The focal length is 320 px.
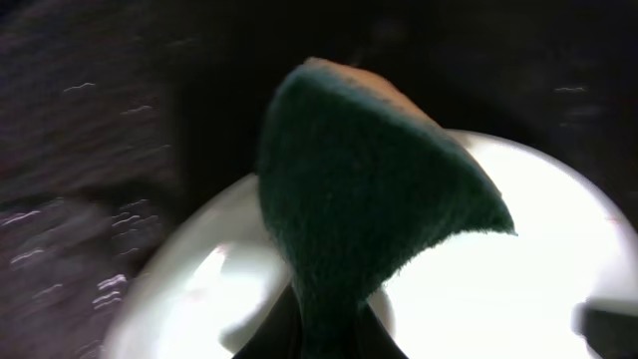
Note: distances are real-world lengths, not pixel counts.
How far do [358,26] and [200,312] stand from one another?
0.108 meters

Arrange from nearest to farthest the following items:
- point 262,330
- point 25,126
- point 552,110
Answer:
point 262,330 < point 25,126 < point 552,110

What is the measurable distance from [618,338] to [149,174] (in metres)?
0.171

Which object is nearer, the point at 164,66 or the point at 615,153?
the point at 164,66

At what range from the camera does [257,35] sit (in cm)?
9.7

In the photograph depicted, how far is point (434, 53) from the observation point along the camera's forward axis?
0.348 ft

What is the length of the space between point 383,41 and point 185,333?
0.118 meters

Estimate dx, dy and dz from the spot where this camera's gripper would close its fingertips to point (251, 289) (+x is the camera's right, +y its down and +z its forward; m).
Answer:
(-0.023, 0.003, 0.014)

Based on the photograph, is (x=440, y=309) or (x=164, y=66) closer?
(x=164, y=66)

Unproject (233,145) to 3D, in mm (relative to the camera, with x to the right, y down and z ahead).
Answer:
(-28, -11, 103)

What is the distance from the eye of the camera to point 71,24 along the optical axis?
0.090 m

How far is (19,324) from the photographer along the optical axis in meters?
0.105

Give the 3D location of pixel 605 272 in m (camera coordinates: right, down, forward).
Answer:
(0.109, 0.035, 0.123)

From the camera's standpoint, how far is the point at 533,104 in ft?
0.374

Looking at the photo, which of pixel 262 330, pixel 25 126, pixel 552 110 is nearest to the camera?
pixel 262 330

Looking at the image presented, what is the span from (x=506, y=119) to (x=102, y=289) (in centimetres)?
15.0

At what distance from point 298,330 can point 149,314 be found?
68 mm

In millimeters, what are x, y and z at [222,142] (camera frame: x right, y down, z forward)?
(-31, -12, 102)

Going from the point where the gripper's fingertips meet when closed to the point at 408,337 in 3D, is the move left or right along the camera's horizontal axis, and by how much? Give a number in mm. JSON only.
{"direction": "right", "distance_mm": 35}

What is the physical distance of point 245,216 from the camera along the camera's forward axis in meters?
0.104

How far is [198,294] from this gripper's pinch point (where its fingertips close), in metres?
0.043

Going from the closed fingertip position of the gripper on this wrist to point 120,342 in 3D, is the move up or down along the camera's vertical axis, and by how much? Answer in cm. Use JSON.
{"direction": "down", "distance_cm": 2.2}

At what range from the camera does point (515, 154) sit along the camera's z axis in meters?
0.112

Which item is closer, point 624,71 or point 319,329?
point 319,329

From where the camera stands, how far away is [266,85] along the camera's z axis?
10.1 cm

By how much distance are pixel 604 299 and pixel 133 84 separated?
0.590 ft

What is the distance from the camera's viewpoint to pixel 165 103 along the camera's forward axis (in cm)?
9.8
